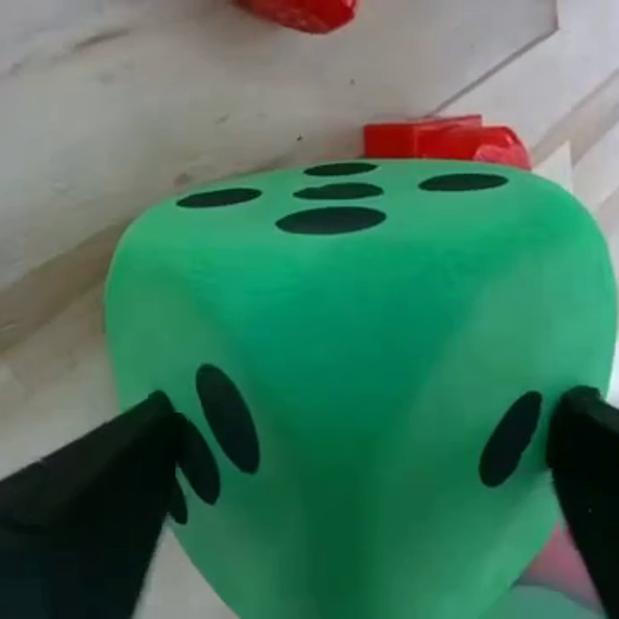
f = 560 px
(1) Say whether I should move up or down, in my camera's view, to point at the green die at (361, 303).
(1) up
(2) down
Solution: (1)
